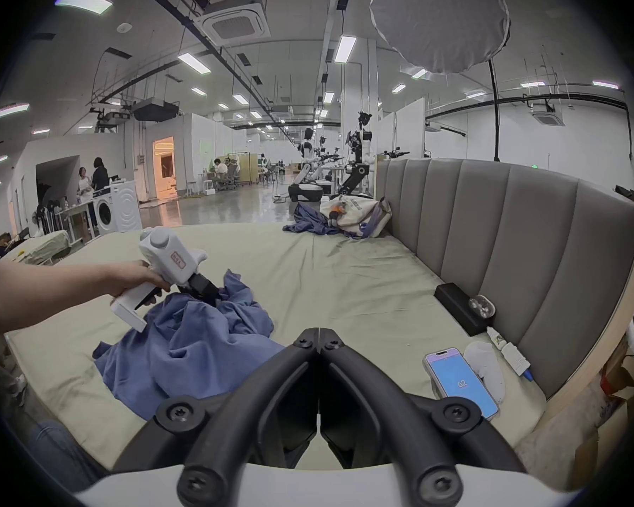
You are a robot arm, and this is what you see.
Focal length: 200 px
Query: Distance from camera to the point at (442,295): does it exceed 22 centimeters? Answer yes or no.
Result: Yes
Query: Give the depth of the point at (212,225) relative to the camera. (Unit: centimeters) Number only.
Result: 101.8
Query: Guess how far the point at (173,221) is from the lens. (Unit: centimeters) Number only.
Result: 317.9
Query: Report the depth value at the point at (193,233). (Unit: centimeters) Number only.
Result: 91.6
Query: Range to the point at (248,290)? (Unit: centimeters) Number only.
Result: 44.6
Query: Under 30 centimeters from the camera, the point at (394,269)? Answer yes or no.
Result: No
